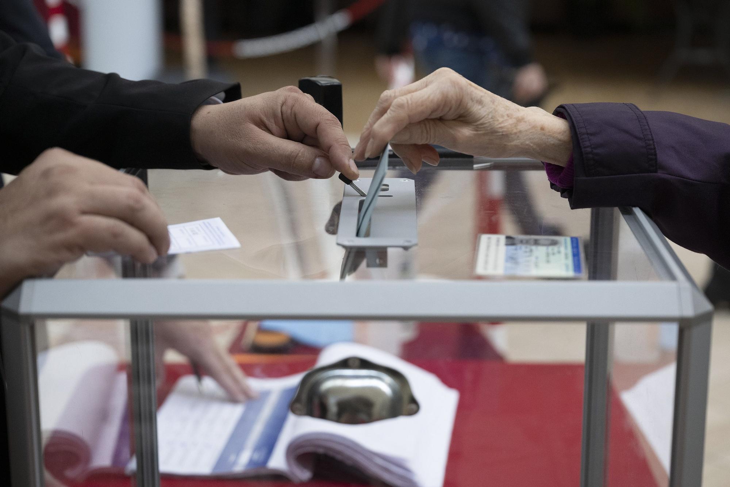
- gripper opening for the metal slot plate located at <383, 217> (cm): 8
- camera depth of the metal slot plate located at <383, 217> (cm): 114
